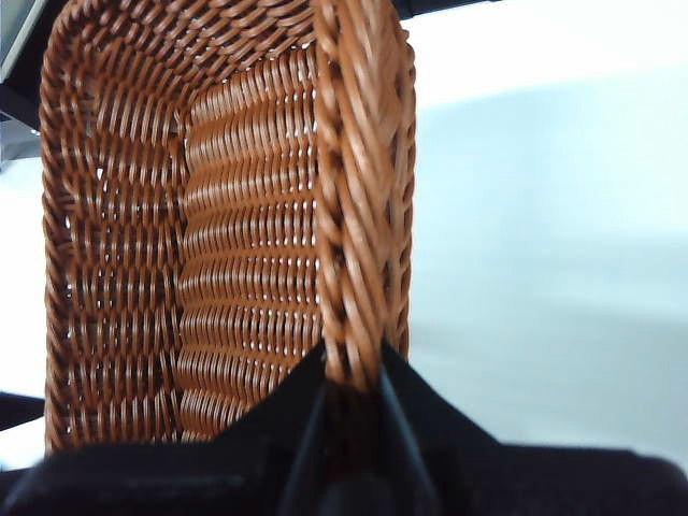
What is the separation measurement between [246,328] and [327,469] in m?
0.121

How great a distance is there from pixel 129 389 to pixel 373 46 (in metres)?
0.210

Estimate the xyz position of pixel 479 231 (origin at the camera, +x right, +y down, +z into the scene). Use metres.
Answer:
(0.088, -0.017, 0.336)

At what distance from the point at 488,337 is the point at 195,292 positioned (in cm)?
17.9

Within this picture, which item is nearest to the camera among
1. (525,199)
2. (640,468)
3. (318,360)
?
(640,468)

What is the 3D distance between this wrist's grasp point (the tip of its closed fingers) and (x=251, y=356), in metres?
0.107

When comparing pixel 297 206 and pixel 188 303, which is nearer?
pixel 297 206

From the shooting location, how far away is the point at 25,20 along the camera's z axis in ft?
1.802

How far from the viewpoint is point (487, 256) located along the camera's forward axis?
0.327 m

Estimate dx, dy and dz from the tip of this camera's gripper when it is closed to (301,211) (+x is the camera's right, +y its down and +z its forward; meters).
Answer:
(-0.023, -0.049, 0.082)

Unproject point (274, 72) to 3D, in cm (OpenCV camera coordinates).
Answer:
(-3.6, -8.4, 22.2)

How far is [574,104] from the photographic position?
337mm

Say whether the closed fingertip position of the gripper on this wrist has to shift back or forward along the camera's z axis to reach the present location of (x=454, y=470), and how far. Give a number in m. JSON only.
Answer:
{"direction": "back", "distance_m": 0.058}

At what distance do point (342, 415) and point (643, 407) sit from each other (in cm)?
21.6

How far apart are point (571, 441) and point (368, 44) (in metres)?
0.244

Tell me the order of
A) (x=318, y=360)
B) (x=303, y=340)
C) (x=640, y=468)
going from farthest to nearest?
(x=303, y=340) > (x=318, y=360) > (x=640, y=468)

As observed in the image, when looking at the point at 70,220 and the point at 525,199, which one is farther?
the point at 525,199

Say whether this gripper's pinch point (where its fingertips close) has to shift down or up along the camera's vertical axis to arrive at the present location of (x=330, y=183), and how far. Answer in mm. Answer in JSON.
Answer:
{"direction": "up", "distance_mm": 47}

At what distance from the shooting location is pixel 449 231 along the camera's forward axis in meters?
0.347

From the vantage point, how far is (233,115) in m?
0.238

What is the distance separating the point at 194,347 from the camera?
0.248 m

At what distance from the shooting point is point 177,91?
0.255m

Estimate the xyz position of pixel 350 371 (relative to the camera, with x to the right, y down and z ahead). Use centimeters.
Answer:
(0.0, 2.6, 11.0)

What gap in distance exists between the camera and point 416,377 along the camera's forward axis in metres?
0.107

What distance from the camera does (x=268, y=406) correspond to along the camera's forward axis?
0.093 meters

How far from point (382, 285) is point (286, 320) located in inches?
4.00

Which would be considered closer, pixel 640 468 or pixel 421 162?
pixel 640 468
